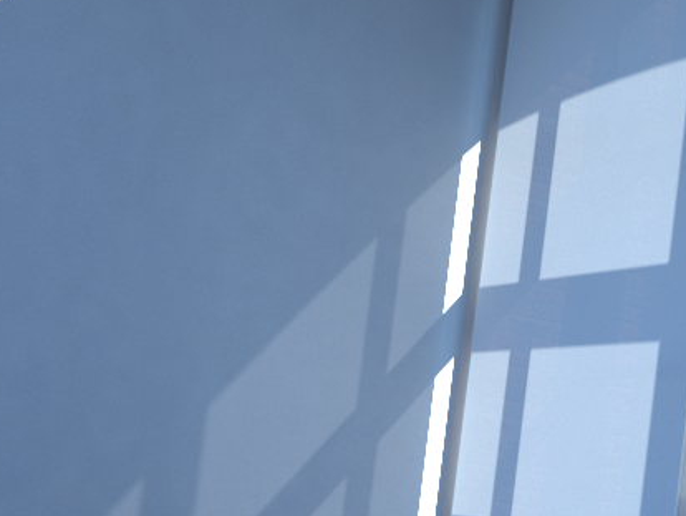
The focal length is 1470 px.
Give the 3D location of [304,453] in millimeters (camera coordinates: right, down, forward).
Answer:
(-141, 712, 5318)

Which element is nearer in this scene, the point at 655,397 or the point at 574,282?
the point at 655,397

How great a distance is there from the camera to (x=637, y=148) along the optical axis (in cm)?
498

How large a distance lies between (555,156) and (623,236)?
0.55 m

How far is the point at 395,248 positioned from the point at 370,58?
2.31 ft

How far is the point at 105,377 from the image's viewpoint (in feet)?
16.3

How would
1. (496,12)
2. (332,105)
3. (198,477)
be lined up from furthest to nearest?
1. (496,12)
2. (332,105)
3. (198,477)

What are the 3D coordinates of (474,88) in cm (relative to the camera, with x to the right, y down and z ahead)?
(51, -65, 583)

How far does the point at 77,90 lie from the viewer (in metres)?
5.03

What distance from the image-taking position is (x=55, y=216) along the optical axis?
16.2 feet

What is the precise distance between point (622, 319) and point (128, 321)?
1.66 meters

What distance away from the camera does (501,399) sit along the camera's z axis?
211 inches

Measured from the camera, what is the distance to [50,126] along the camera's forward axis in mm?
4968

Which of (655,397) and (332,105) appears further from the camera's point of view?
(332,105)

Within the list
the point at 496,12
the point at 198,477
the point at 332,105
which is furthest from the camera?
the point at 496,12

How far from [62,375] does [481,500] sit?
159cm

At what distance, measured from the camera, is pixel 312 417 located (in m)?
5.35

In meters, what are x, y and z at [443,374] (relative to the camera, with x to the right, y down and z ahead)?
(0.39, 0.45, 5.64)

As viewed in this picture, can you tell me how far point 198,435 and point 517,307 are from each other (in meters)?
1.25

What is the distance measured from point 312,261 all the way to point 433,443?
0.85 metres

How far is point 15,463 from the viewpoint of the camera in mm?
4793

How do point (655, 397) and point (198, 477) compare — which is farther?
point (198, 477)

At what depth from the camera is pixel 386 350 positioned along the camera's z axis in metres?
5.53
